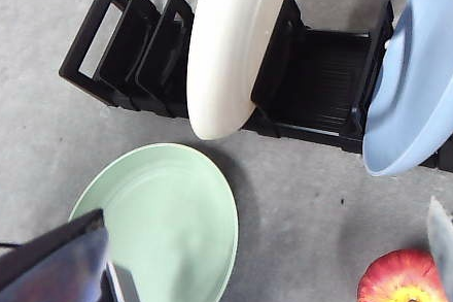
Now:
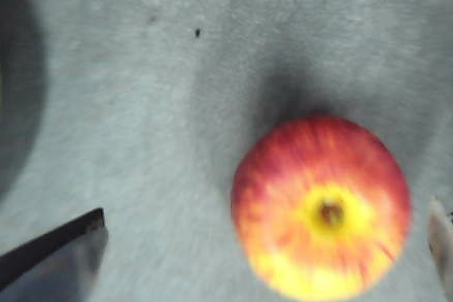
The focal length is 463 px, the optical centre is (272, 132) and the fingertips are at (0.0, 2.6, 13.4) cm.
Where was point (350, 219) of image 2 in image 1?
out of view
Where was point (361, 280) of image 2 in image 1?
out of view
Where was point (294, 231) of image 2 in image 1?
out of view
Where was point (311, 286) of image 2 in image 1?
out of view
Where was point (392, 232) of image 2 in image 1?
out of view
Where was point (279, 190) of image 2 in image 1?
[379, 288]
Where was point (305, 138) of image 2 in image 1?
[393, 259]
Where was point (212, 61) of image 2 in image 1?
[351, 217]
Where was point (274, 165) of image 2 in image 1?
[376, 274]
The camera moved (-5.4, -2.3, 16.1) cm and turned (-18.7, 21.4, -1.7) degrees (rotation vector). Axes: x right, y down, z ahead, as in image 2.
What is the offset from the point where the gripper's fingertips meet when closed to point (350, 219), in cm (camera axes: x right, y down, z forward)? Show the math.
Same point in image 1: out of view, so can't triangulate
Estimated depth: about 17.1 cm
Right of the camera = (x - centre x) * depth / focal length = (350 - 272) * 17.1 / 463 = 2.9 cm
Down from the camera = (y - centre y) * depth / focal length = (219 - 132) * 17.1 / 463 = 3.2 cm
From the fingertips = (right, down, depth) - fingertips = (2.9, 3.2, 17.1) - (0.0, 2.6, 13.4) = (2.9, 0.6, 3.7) cm
Would closing now pinch that exact spot? no
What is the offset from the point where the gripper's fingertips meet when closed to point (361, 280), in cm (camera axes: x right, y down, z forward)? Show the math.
Same point in image 1: out of view, so can't triangulate
Estimated depth: about 16.9 cm
Right of the camera = (x - centre x) * depth / focal length = (361 - 272) * 16.9 / 463 = 3.2 cm
Down from the camera = (y - centre y) * depth / focal length = (280 - 132) * 16.9 / 463 = 5.4 cm
From the fingertips = (right, down, depth) - fingertips = (3.2, 5.4, 16.9) - (0.0, 2.6, 13.4) = (3.2, 2.8, 3.5) cm
Would closing now pinch that exact spot? no
